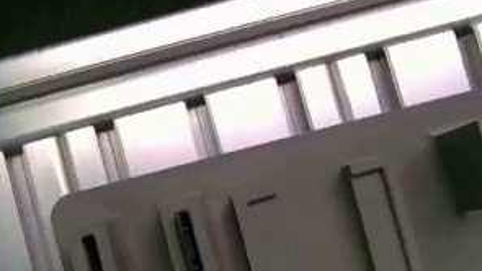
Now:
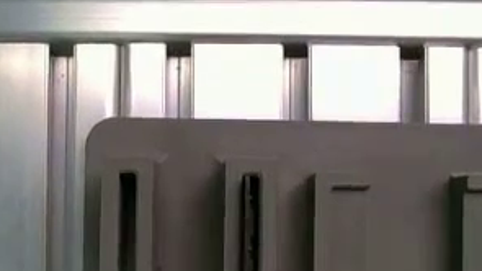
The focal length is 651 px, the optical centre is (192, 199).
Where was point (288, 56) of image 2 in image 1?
[192, 106]
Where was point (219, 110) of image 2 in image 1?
[149, 164]
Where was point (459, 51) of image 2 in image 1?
[323, 67]
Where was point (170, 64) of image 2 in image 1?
[102, 138]
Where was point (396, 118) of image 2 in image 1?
[287, 133]
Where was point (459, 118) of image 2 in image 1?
[338, 119]
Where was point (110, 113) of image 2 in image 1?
[64, 191]
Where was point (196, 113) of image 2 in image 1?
[131, 173]
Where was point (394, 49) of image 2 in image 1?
[271, 80]
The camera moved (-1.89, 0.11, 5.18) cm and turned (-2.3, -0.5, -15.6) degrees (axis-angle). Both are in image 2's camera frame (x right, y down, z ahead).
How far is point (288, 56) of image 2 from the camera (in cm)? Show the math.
Match in image 1: (192, 106)
Lens distortion: small
With the camera's turn undone = (192, 106) rotated by (2.3, 0.5, 15.6) degrees = (226, 84)
Disparity in x = 226 − 288 = -62 px
Pixels from centre = 226 − 192 = 34 px
Depth = (focal length × move right − pixels from centre × move ahead) / disparity = (651 × (-1.89) − 34 × 5.18) / (-62) = (-1230.39 − 176.12) / (-62) = -1406.51 / (-62) = 22.7 cm
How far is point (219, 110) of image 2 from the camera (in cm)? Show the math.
Match in image 1: (149, 164)
Lens distortion: small
With the camera's turn undone = (149, 164) rotated by (2.3, 0.5, 15.6) degrees = (169, 129)
Disparity in x = 169 − 219 = -50 px
Pixels from centre = 169 − 192 = -23 px
Depth = (focal length × move right − pixels from centre × move ahead) / disparity = (651 × (-1.89) − (-23) × 5.18) / (-50) = (-1230.39 − (-119.14)) / (-50) = -1111.25 / (-50) = 22.2 cm
